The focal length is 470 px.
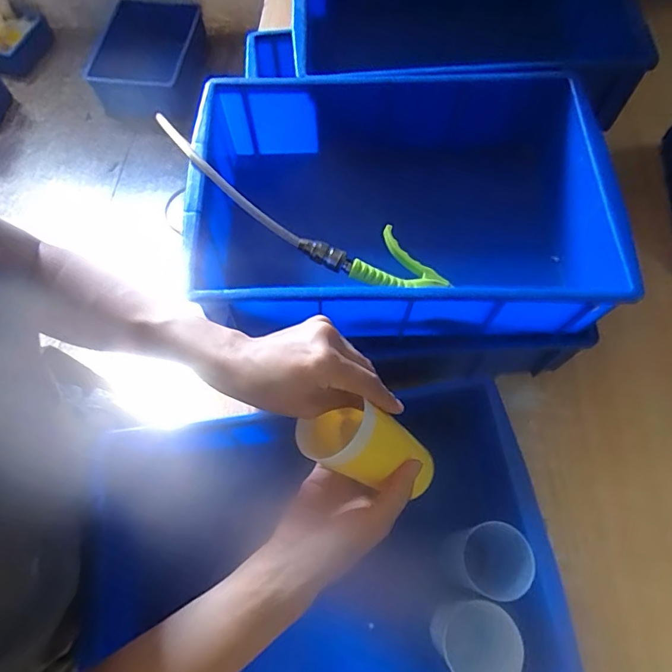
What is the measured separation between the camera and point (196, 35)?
5.729 ft

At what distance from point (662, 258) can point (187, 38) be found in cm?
179.0

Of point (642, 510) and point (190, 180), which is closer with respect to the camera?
point (190, 180)

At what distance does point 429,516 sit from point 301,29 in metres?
0.564

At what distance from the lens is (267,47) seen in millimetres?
692

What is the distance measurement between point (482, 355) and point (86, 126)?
5.685ft

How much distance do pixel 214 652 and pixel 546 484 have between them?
397mm

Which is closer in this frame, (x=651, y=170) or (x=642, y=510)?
(x=642, y=510)

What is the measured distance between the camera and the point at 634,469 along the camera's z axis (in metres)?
0.537

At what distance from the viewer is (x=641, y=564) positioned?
509mm

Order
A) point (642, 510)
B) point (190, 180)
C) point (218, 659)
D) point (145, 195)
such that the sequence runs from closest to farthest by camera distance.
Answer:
point (218, 659)
point (190, 180)
point (642, 510)
point (145, 195)

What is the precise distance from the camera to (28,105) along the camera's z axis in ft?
5.543

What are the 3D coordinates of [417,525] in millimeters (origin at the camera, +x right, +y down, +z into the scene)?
(86, 201, 496)

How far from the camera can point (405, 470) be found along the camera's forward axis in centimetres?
36.8

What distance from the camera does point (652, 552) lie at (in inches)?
20.17

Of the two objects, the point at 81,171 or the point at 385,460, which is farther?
the point at 81,171

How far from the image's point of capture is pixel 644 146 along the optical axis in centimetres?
71.7

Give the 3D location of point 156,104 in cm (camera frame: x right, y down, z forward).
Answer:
(-61.7, -79.4, 160.5)

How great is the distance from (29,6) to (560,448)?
7.351 ft

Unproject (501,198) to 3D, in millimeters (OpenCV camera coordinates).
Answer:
(200, -166, 566)

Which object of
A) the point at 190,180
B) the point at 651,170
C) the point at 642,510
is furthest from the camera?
the point at 651,170

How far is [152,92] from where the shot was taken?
1.587 meters

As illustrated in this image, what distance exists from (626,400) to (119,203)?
161.3 cm
